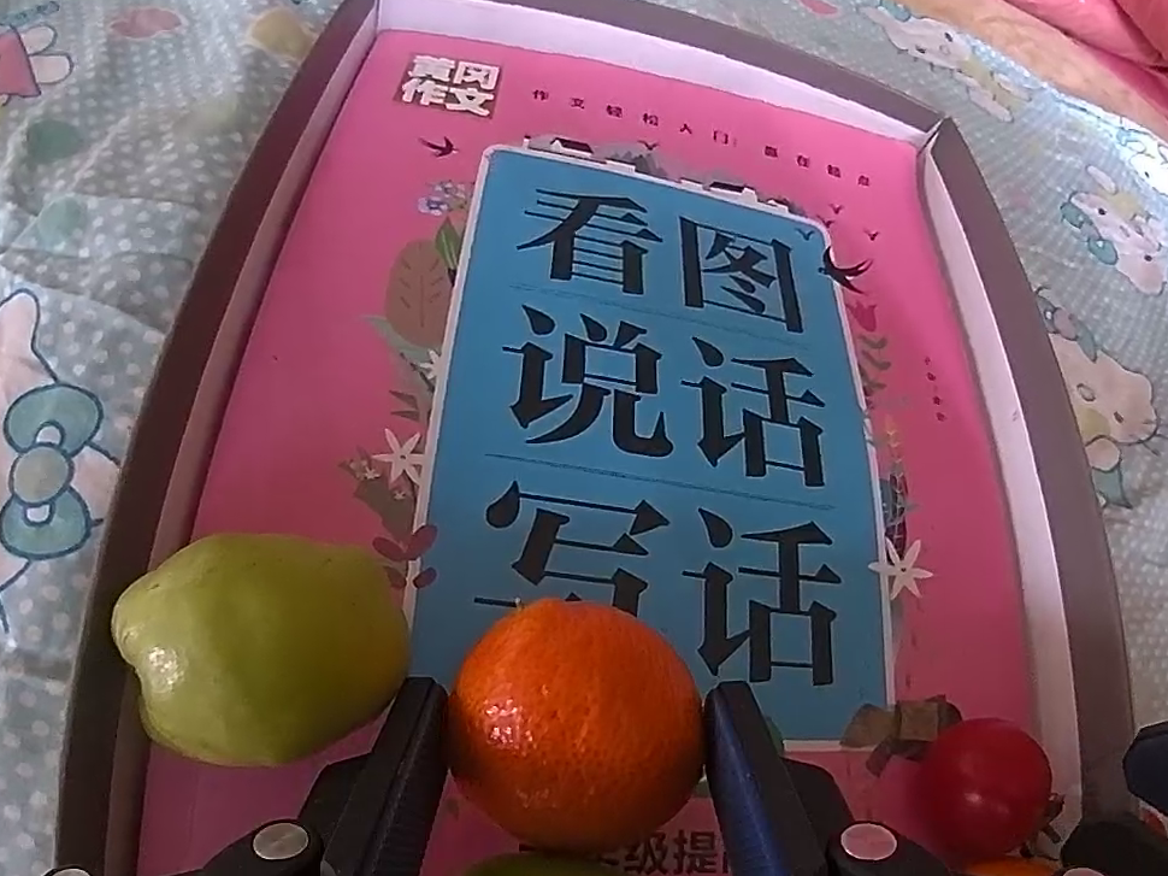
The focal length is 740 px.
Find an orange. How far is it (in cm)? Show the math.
Pixel: (574, 707)
Edges: (448, 725), (701, 725)
Size in pixels = 701 - 448 = 253 px
Physical size ≈ 3.8 cm
Depth = focal length × physical size / size in pixels = 740 × 3.8 / 253 = 11.1 cm
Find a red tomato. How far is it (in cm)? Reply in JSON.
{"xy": [983, 785], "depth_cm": 13.4}
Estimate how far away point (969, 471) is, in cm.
19.9
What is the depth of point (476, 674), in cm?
10.7
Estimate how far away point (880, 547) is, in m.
0.18
